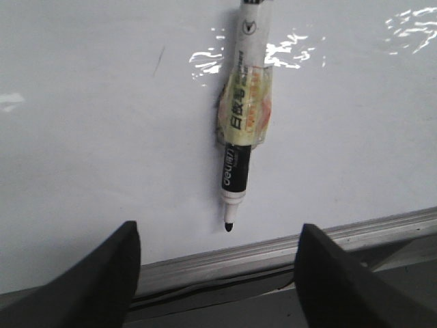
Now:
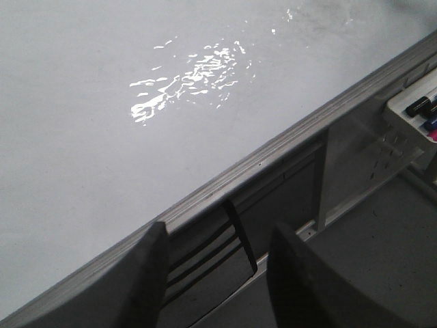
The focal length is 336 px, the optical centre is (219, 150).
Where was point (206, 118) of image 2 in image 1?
[388, 152]
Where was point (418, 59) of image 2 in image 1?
out of view
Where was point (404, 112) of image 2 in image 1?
out of view
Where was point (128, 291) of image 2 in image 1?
on the gripper
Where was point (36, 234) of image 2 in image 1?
[148, 206]
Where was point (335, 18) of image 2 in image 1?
out of view
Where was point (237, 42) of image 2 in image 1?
out of view
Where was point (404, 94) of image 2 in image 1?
out of view
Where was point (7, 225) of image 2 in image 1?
[123, 186]
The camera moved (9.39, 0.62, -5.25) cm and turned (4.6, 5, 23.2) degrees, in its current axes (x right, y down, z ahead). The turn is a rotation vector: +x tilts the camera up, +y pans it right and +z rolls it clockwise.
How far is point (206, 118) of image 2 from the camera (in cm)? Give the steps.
Same point in image 1: (388, 152)
Lens distortion: small
Corrected for the turn = (388, 152) rotated by (-4.6, -5, -23.2) degrees = (346, 119)
Shift in x = 346 - 206 = 140 px
Pixels from centre = 346 - 219 = 127 px
Depth = (focal length * move right - pixels from centre * move ahead) / shift = (336 * 9.39 - 127 * (-5.25)) / 140 = (3155.04 - (-666.75)) / 140 = 3821.79 / 140 = 27.3 cm
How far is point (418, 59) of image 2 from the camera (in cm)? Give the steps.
Same point in image 1: out of view, so can't triangulate
Depth ~ 32.4 cm
